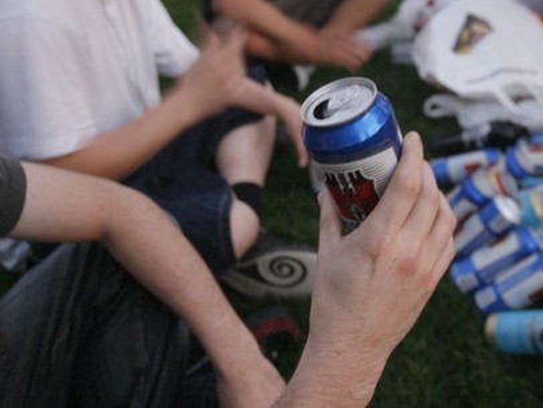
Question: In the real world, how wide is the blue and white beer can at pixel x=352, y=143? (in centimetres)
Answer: Approx. 6.9 centimetres.

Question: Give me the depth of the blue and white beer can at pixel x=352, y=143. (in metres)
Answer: Approx. 0.562 metres.

